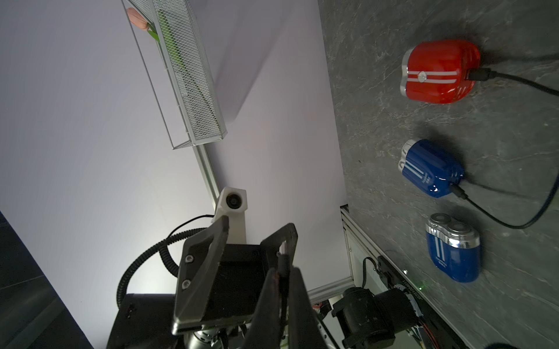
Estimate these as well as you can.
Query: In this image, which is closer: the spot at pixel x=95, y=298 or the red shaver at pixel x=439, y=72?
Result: The red shaver at pixel x=439, y=72
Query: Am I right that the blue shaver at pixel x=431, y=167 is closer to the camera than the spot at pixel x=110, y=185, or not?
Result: Yes
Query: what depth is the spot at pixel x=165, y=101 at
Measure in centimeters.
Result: 51.6 cm
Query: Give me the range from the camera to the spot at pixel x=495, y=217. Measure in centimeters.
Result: 20.3 cm
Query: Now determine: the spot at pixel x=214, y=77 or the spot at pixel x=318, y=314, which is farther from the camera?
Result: The spot at pixel x=214, y=77
